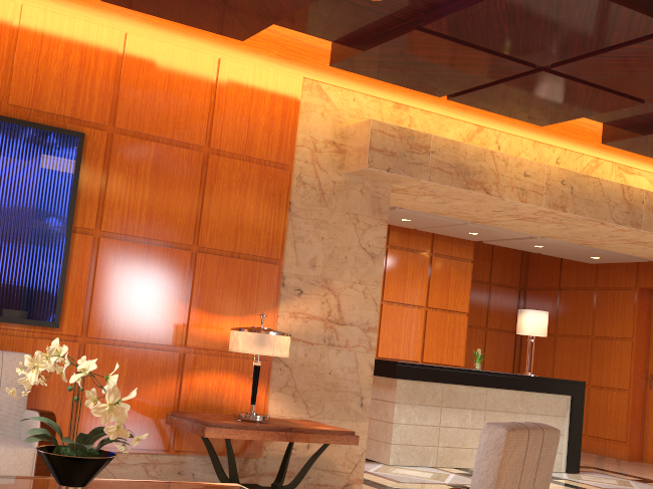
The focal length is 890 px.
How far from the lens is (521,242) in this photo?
40.6ft

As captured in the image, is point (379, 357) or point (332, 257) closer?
point (332, 257)

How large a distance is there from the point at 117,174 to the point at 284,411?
7.87 feet

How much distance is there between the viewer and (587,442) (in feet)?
48.0

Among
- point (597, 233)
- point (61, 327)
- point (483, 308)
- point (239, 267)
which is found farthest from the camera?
point (483, 308)

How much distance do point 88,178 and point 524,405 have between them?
21.4ft

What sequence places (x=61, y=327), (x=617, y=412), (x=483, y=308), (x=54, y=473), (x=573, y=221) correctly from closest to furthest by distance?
(x=54, y=473), (x=61, y=327), (x=573, y=221), (x=617, y=412), (x=483, y=308)

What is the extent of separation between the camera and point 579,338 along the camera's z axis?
15.1 meters

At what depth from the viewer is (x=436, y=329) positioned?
13156mm

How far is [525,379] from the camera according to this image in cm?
1087

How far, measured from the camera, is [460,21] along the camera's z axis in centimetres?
557

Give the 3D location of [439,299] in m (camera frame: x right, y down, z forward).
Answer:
(1.65, 0.81, 13.21)

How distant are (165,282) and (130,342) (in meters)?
0.54

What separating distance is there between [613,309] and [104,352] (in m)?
10.1

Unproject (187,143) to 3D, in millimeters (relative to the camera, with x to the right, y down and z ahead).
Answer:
(-1105, -805, 7013)

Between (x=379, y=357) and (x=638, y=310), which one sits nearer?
(x=379, y=357)

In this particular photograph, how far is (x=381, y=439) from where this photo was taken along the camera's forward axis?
10.1 m

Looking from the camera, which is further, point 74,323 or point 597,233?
point 597,233

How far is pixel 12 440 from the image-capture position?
563 cm

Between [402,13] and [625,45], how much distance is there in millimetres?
1416

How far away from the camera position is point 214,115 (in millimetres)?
7139

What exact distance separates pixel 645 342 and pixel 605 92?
8527mm

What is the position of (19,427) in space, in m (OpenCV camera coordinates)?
(-2.07, 1.24, 5.90)
